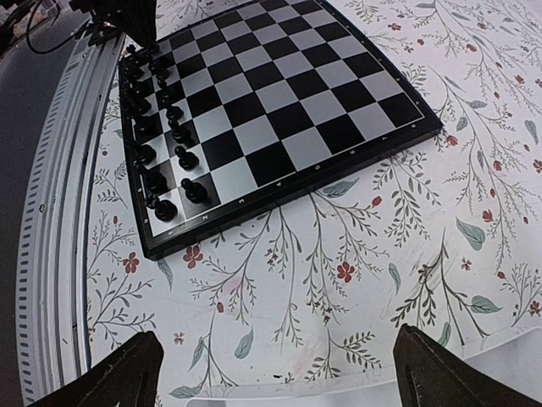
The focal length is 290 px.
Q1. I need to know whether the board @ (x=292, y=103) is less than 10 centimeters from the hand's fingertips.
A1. No

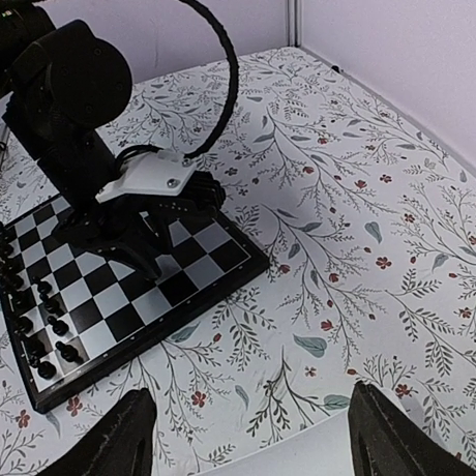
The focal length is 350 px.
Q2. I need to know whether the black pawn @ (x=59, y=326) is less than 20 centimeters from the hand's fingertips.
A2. No

